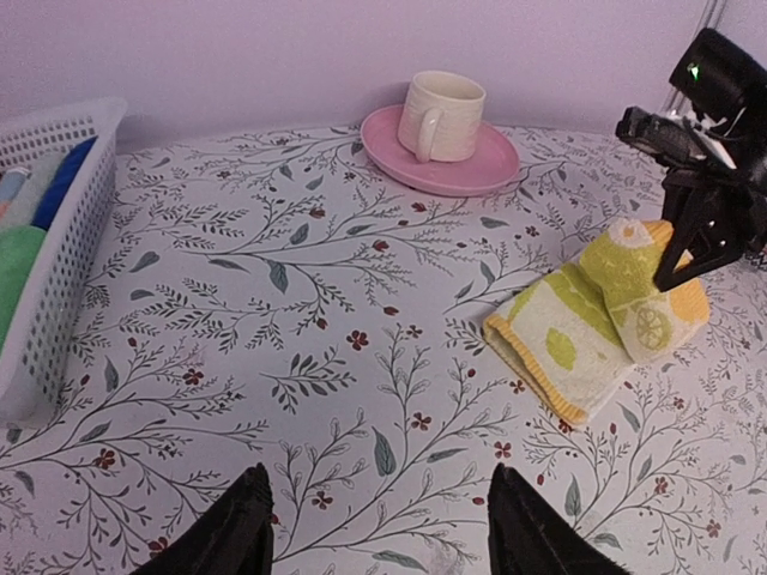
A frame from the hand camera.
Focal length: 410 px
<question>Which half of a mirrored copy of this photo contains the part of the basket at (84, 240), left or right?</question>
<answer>Right</answer>
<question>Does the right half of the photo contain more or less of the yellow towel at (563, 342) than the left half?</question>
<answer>More</answer>
